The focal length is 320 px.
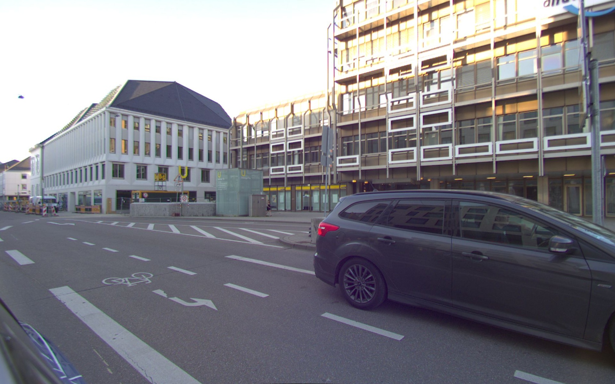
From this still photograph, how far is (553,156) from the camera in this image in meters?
19.4

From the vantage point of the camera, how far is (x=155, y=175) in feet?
131

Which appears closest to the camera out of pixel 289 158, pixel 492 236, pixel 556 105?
pixel 492 236

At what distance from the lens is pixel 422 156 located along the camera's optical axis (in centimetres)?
2417

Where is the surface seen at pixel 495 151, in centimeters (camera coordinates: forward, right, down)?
(2129, 1281, -255)

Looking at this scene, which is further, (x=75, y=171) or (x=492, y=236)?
(x=75, y=171)

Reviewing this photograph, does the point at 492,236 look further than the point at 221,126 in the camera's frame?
No

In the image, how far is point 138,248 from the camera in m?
9.02

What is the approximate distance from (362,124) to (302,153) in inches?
322

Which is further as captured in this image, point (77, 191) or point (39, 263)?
point (77, 191)

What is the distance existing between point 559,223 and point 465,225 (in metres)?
0.76

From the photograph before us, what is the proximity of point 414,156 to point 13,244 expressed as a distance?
79.5 ft

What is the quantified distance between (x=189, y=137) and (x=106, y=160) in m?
12.3

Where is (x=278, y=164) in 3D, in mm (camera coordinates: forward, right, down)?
(38494, -2959, -3113)

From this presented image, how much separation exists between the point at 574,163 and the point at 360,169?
14.1 meters

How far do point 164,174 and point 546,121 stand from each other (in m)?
47.0

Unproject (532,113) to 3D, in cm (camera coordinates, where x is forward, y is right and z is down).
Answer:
(2160, 1551, -508)

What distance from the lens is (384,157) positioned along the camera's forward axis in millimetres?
27104

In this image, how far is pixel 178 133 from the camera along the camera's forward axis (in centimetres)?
5130

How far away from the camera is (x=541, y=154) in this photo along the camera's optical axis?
19.7 metres

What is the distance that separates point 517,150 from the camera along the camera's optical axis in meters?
20.5

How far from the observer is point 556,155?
19.3 m

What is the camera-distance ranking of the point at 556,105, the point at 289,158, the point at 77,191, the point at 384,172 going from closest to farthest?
the point at 556,105
the point at 384,172
the point at 289,158
the point at 77,191
